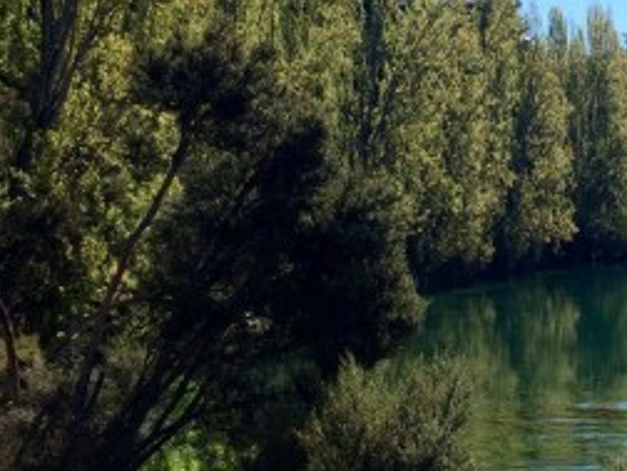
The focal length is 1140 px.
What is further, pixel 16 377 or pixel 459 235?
pixel 459 235

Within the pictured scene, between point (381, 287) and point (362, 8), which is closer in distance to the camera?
point (381, 287)

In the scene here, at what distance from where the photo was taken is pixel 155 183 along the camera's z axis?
2402 centimetres

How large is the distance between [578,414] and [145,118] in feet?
55.7

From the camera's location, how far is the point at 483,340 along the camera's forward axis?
4850 cm

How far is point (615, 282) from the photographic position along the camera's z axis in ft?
238

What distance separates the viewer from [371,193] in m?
20.7

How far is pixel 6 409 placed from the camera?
851 inches

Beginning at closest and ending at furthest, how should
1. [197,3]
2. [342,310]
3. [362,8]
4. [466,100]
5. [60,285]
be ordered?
[342,310] < [60,285] < [197,3] < [362,8] < [466,100]

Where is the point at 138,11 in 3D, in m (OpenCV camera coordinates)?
(-4.07, -5.27, 27.38)

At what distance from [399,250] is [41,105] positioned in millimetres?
9322

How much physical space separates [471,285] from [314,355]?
165ft

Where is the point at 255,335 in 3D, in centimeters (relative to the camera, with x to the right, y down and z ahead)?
(-100, 176, 2090)

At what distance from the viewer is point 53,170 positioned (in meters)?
25.0

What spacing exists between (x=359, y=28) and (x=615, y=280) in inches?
1188

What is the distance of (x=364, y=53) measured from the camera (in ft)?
176

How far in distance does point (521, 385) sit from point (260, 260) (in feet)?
67.2

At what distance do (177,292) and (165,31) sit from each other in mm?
9029

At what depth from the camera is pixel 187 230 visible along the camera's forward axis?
21257 mm

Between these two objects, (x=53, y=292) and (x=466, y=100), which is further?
(x=466, y=100)

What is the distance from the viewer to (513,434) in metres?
31.6

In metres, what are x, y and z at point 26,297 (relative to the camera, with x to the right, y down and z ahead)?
(-6.18, 1.32, 26.28)

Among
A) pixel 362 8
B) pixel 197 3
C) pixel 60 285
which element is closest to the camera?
pixel 60 285
